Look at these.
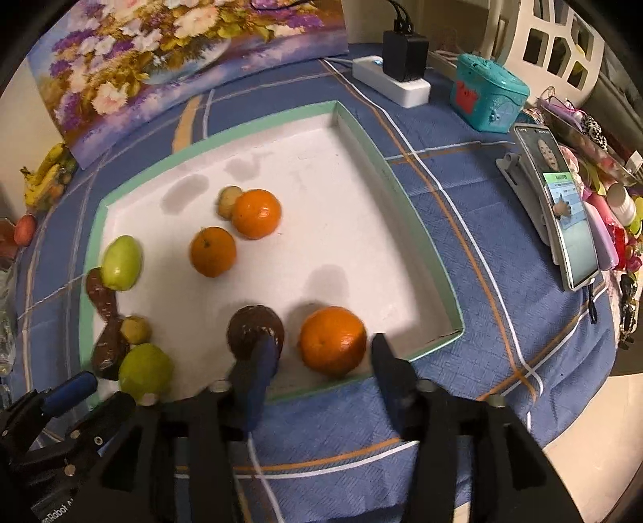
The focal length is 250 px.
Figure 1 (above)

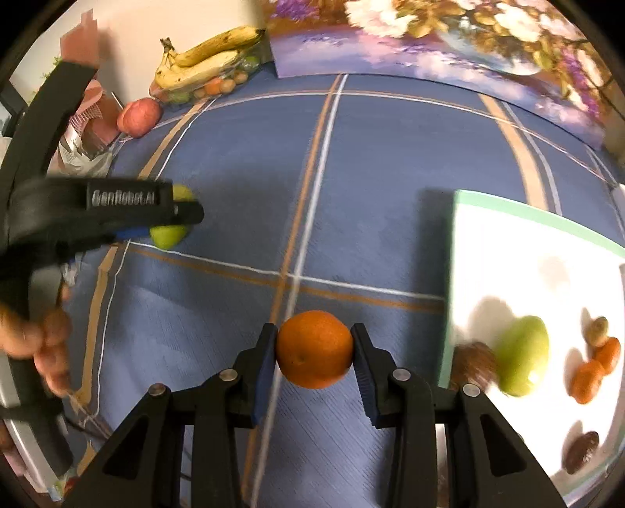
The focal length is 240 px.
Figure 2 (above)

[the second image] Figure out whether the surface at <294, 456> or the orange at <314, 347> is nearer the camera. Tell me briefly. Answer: Looks like the orange at <314, 347>.
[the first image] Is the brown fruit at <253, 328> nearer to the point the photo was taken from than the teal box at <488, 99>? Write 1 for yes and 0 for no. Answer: 1
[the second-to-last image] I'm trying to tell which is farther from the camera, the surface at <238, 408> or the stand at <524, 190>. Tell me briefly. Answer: the stand at <524, 190>
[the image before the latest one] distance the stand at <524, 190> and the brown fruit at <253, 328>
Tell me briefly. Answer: Roughly 269 millimeters.
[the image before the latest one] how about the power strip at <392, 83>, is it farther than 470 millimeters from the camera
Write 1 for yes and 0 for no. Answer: 0
